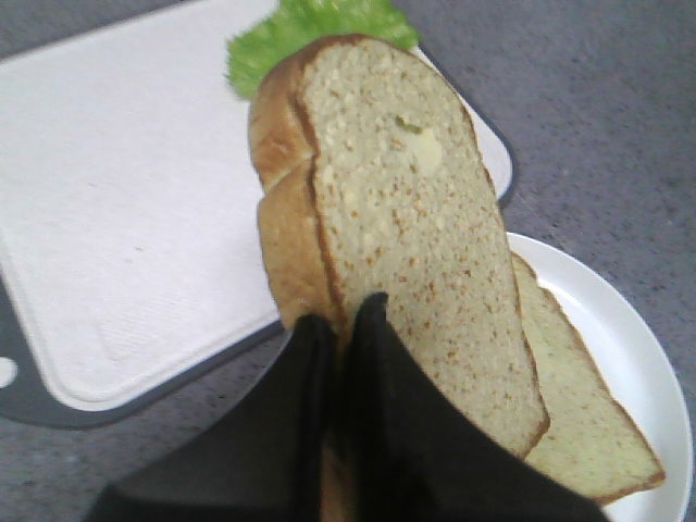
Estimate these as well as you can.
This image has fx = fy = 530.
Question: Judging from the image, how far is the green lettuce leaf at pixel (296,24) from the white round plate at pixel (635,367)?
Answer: 30.1 centimeters

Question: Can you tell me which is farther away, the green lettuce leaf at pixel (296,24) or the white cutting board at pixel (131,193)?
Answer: The green lettuce leaf

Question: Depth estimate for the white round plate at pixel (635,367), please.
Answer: 28.5 centimeters

